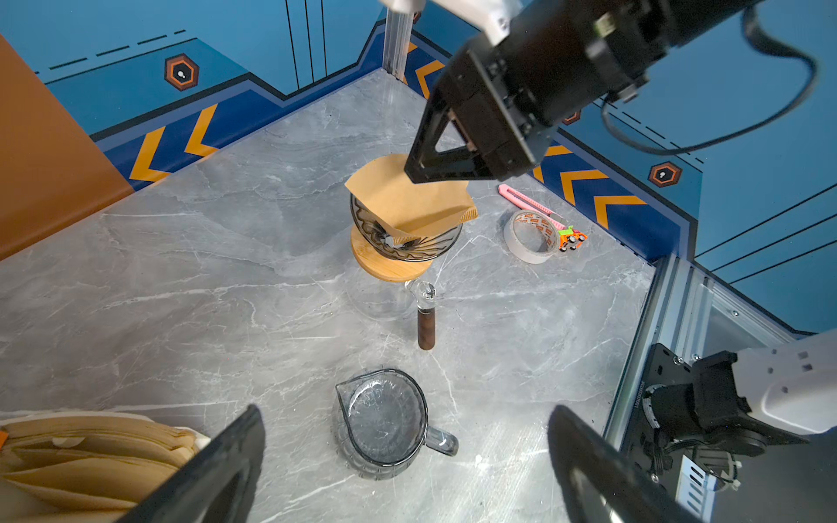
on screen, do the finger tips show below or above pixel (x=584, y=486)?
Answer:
Above.
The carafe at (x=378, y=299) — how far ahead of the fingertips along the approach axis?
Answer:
29.4 cm.
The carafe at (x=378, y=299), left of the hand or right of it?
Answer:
Left.
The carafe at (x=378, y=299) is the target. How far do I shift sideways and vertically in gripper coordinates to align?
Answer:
3.9 cm to the left / 15.6 cm down.
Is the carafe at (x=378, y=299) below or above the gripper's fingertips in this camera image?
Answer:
Above.
